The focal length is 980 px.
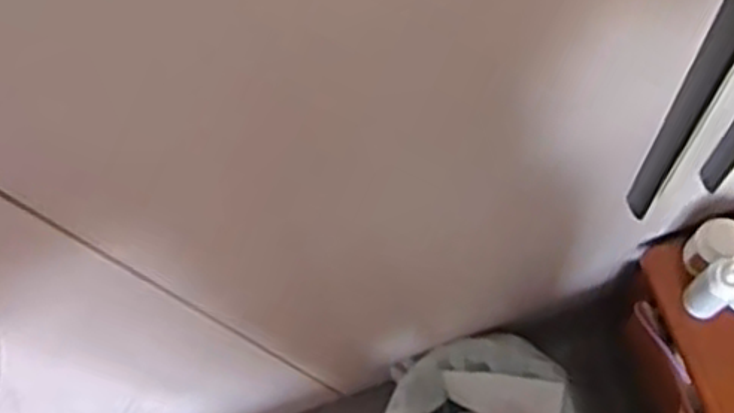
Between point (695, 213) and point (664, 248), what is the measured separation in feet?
0.206

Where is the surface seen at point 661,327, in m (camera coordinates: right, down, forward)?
(0.357, 0.147, 1.156)

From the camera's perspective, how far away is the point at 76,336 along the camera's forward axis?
2.759 ft

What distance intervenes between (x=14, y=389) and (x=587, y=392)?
4.050ft

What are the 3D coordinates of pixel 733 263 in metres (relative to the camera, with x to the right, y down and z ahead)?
(0.368, 0.057, 0.950)

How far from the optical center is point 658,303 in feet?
3.723

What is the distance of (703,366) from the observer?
1.085m

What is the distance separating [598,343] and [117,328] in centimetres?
114.7

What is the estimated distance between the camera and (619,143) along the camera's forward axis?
2.291 ft

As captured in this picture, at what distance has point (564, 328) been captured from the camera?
6.185ft

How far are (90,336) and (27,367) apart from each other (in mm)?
55

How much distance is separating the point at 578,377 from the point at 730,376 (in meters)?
0.792

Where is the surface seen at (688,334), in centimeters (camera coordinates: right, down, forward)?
(37.1, 14.9, 109.7)

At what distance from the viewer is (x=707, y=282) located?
3.234ft

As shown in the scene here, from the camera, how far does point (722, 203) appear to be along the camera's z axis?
104.4 cm

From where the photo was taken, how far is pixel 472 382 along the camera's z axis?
1387 mm

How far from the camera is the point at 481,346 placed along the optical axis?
130.6 centimetres

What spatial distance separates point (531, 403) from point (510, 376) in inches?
2.12
